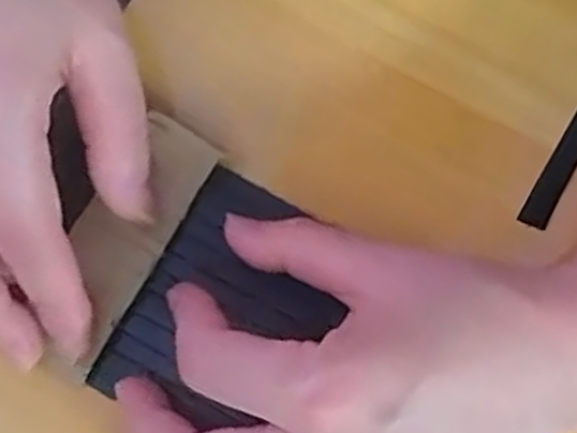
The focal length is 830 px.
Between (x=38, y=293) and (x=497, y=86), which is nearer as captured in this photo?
(x=38, y=293)

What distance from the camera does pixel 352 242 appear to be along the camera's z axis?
0.244m

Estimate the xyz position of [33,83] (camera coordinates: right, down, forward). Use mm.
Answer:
(-67, -35, 230)

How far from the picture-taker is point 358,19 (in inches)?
11.61

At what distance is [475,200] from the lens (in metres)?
0.277

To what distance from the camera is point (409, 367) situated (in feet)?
0.695

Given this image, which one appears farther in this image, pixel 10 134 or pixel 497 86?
pixel 497 86

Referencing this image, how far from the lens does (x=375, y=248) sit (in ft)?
0.791

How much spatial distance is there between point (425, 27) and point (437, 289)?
0.111 metres

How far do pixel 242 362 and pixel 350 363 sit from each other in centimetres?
3.0

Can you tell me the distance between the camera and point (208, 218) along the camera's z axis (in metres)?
0.268

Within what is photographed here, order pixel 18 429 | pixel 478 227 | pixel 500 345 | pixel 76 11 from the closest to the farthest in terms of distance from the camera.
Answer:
pixel 500 345, pixel 76 11, pixel 478 227, pixel 18 429

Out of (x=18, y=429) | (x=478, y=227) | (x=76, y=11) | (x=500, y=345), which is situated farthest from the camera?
(x=18, y=429)

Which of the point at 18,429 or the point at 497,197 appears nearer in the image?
the point at 497,197

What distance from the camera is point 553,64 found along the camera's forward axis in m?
0.286

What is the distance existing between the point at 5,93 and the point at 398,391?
0.414ft

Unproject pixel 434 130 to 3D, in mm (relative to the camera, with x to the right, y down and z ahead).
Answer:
(51, -30, 286)

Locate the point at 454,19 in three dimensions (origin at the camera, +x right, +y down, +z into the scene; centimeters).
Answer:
(5.9, -7.1, 29.2)

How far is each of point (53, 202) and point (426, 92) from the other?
0.130 meters

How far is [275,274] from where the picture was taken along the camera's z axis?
25.5 cm

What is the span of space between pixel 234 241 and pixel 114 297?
4.0 centimetres

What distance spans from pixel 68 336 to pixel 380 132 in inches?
4.78

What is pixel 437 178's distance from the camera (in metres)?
0.282
